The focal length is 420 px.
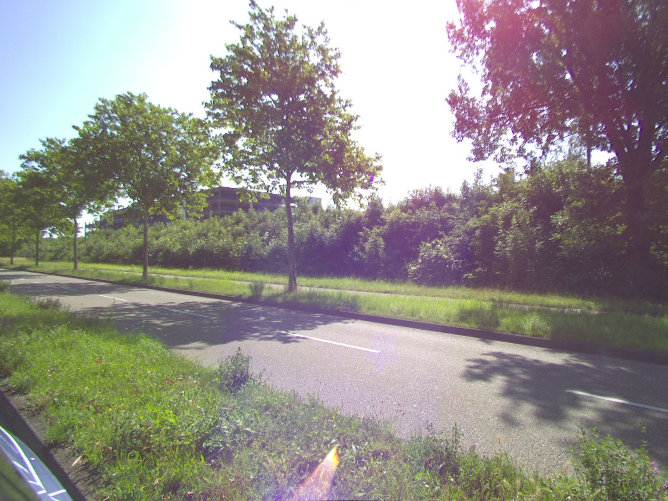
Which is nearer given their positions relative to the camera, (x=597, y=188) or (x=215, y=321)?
(x=215, y=321)

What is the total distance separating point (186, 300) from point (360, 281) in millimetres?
12364

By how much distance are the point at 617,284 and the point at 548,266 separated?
3.23 meters

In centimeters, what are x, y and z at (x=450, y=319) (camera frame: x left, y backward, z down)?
(-283, -998, 162)

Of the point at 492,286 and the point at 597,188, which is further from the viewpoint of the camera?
the point at 492,286

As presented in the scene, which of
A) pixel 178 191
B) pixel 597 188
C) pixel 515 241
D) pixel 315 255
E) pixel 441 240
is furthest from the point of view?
pixel 315 255

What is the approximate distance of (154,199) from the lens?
78.6ft

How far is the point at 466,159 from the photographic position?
19.1 meters

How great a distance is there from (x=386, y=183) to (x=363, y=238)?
1353 cm

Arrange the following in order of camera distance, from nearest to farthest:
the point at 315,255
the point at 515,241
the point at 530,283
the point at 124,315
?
the point at 124,315 < the point at 530,283 < the point at 515,241 < the point at 315,255

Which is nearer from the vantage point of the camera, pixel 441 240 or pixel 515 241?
pixel 515 241

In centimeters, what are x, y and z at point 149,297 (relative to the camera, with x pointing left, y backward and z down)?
(766, -1770, 188)

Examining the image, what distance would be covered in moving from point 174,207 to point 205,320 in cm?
1888

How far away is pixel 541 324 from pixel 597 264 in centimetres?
1343

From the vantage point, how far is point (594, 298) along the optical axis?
16991 mm

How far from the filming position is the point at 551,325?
8535 millimetres

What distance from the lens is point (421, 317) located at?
34.9 feet

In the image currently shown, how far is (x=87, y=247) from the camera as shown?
245ft

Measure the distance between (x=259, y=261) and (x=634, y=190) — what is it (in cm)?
2690

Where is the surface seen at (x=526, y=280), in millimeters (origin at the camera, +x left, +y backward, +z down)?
(-9586, -20282, 1451)

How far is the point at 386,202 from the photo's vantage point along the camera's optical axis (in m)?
35.4

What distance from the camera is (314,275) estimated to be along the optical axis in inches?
1195

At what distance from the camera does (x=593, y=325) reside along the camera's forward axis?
850 centimetres
